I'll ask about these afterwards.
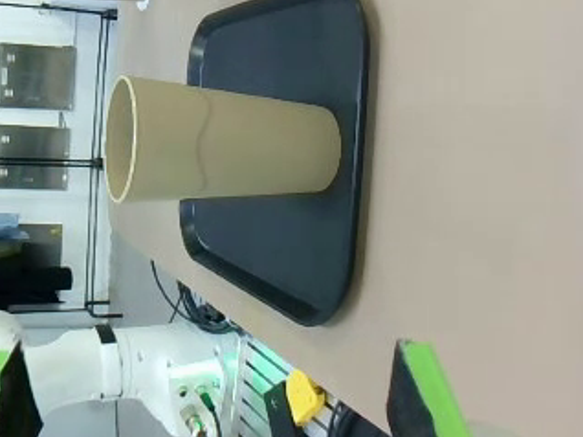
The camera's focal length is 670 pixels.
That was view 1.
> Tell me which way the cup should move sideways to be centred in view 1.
right
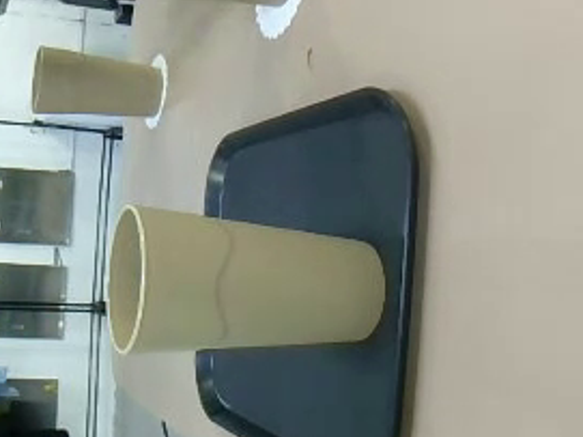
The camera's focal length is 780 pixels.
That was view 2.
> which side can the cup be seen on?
left
